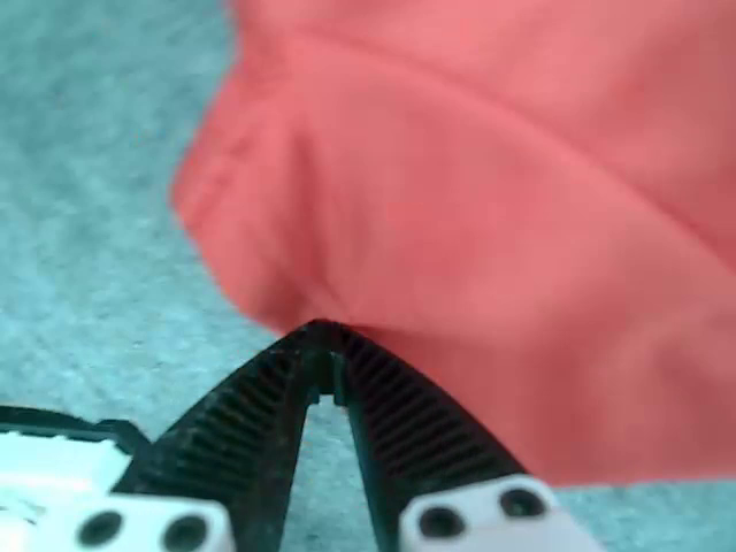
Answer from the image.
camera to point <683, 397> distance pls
0.124 meters.
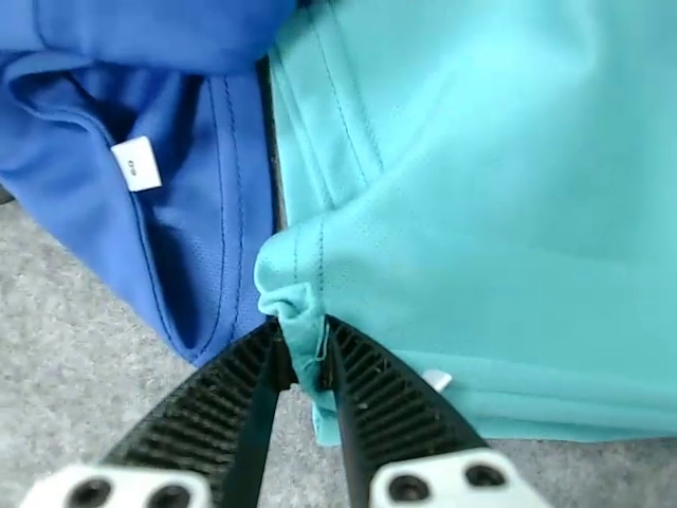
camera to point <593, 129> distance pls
0.127 meters.
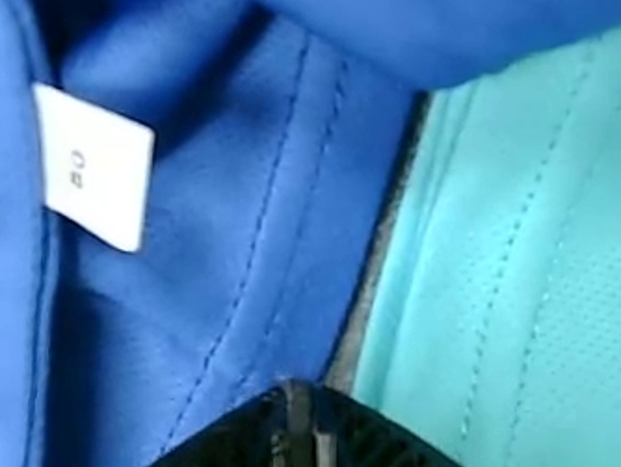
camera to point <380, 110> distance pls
0.111 meters.
